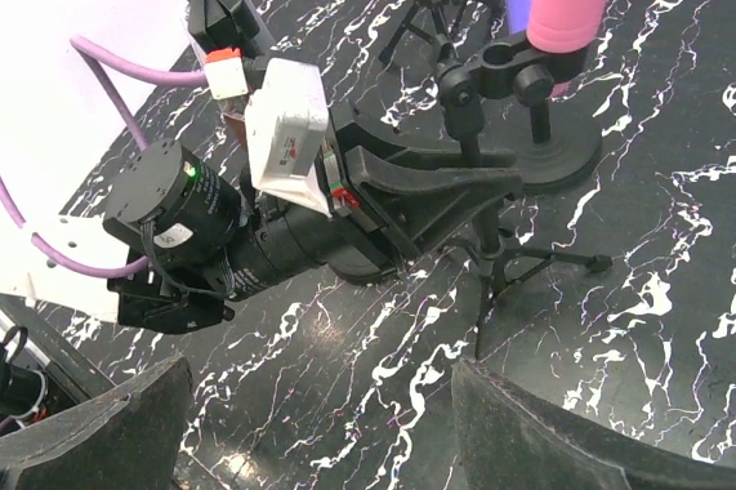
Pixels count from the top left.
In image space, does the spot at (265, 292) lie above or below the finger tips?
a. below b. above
b

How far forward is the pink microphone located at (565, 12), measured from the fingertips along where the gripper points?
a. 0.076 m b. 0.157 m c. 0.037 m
b

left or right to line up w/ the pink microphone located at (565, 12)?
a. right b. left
a

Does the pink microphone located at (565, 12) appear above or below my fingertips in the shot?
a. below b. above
b

